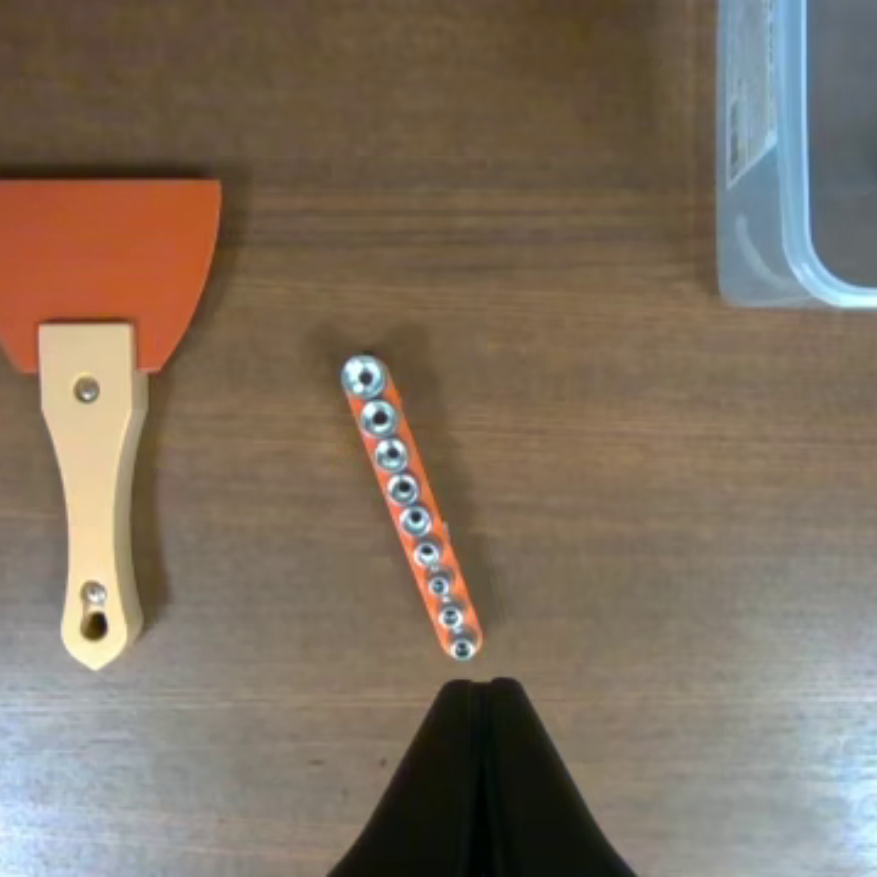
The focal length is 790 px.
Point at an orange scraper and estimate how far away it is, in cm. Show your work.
Location: (88, 252)
Opposite edges: (86, 181), (86, 663)
Apparent size = 663 − 181 = 482 px
Real size ≈ 17.9 cm
Depth = focal length × real size / apparent size = 790 × 17.9 / 482 = 29.3 cm
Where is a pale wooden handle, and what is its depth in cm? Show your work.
Location: (93, 386)
Opposite edges: (88, 326), (116, 656)
Apparent size = √((116 − 88)² + (656 − 326)²) = 331 px
Real size ≈ 12.3 cm
Depth = focal length × real size / apparent size = 790 × 12.3 / 331 = 29.4 cm
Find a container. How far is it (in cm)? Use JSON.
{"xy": [873, 84], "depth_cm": 31.0}
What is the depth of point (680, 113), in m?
0.309
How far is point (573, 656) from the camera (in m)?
0.316
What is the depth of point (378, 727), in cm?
31.5
